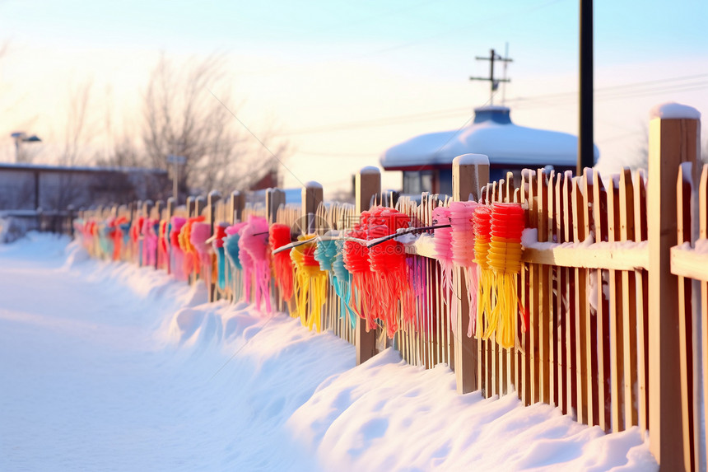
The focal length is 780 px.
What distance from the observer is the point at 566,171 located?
4000mm

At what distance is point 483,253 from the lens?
4.36 m

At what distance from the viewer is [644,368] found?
10.7ft

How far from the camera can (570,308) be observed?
3811 mm

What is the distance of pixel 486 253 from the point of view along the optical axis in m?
4.35

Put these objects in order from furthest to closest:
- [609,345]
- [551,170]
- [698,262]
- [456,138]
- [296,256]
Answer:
1. [456,138]
2. [296,256]
3. [551,170]
4. [609,345]
5. [698,262]

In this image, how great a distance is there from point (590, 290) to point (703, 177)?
0.89m

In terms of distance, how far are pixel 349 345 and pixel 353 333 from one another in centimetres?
14

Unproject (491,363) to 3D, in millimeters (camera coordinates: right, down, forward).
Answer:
(825, 763, 4652)

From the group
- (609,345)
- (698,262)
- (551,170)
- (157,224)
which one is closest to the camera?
(698,262)

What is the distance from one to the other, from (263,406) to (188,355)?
301cm

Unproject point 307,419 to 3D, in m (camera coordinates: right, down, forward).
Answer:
(-0.32, 1.27, 5.39)

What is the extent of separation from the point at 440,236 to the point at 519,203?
67 centimetres

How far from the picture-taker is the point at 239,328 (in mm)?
8977

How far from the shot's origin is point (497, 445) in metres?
3.79

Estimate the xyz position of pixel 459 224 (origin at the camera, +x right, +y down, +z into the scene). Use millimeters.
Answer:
(631, -69, 4641)

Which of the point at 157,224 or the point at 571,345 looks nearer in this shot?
the point at 571,345

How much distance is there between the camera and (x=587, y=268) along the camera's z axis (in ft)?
12.0

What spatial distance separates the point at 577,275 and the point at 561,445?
79 cm

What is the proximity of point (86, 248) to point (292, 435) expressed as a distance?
23.1m

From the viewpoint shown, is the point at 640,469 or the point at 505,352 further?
the point at 505,352

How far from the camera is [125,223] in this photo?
20.8 m

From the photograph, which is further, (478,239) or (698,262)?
(478,239)
